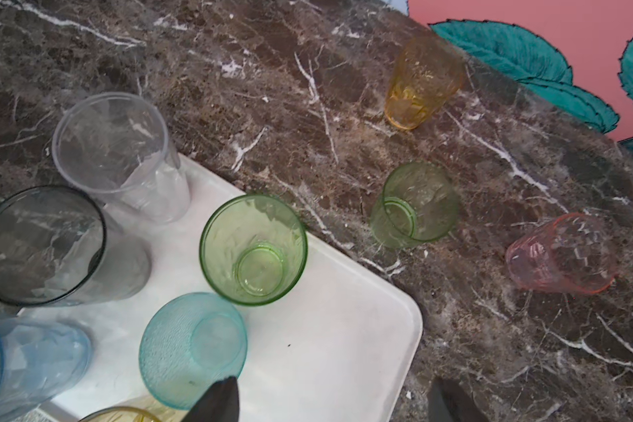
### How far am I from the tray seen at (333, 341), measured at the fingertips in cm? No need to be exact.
31

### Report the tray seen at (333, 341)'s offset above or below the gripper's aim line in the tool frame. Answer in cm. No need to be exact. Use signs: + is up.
-22

